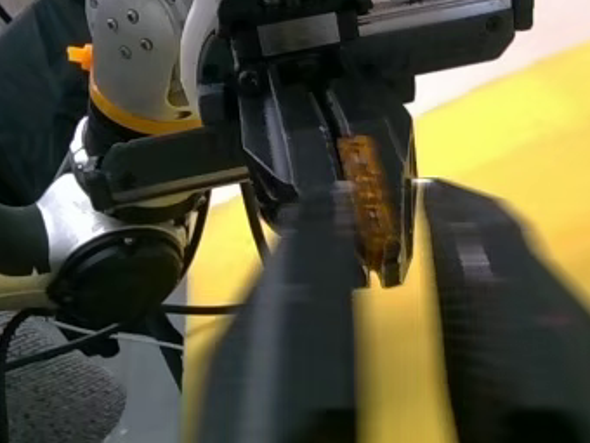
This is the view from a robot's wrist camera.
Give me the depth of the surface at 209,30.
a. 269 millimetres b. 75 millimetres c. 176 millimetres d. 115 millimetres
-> c. 176 millimetres
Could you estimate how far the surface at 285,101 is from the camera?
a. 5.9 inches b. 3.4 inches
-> a. 5.9 inches
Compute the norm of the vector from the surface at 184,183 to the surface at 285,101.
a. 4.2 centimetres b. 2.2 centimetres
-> a. 4.2 centimetres
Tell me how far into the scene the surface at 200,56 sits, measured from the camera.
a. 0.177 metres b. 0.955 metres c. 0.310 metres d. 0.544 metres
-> a. 0.177 metres
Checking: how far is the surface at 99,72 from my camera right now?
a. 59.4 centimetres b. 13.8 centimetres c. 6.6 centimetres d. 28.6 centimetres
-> d. 28.6 centimetres
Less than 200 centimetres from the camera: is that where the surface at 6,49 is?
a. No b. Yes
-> b. Yes
